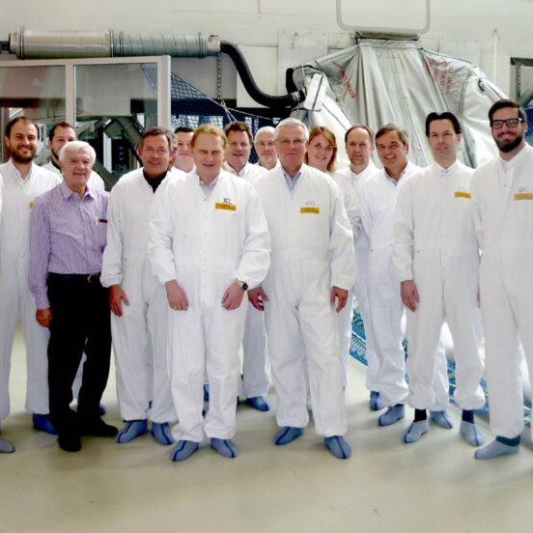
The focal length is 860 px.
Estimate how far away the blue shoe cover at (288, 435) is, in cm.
486.8
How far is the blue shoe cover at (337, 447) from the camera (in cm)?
468.2
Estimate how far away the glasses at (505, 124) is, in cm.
445.8
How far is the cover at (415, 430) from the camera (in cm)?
483.1
